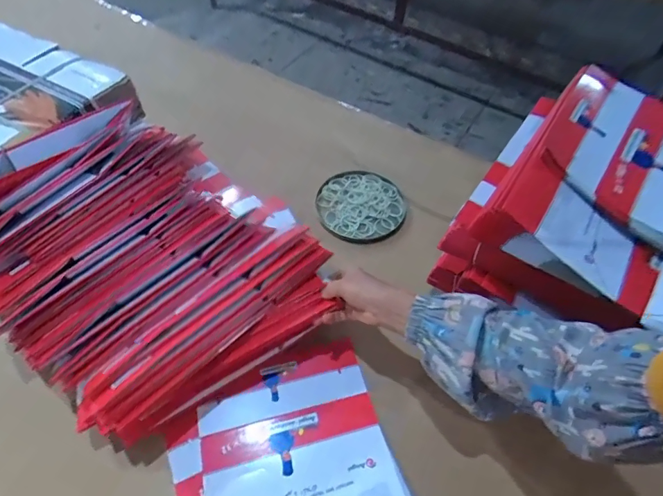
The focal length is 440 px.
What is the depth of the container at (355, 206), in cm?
83.7
